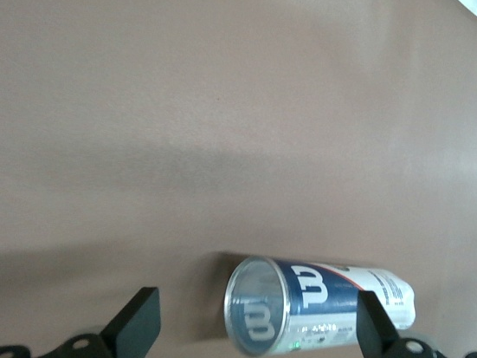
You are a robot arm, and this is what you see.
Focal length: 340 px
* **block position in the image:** Not in the image
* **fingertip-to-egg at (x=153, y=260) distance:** Not in the image
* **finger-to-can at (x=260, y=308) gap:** 100 mm
